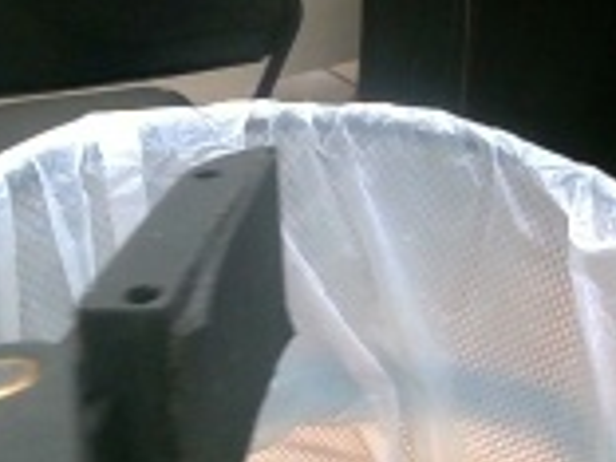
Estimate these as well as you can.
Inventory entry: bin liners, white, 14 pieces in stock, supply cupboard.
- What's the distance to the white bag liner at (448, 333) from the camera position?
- 31.3 cm.
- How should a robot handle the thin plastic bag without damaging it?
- Grip it gently by the gathered edge at the rim and lift slowly so the thin plastic doesn't tear.
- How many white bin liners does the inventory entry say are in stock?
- The entry lists 14 pieces in stock.
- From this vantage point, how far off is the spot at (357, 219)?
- 30.1 cm.
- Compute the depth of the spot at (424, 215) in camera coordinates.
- 29.6 cm.
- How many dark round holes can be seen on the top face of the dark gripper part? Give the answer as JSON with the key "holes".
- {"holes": 2}
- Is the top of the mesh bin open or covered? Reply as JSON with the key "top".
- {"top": "open"}
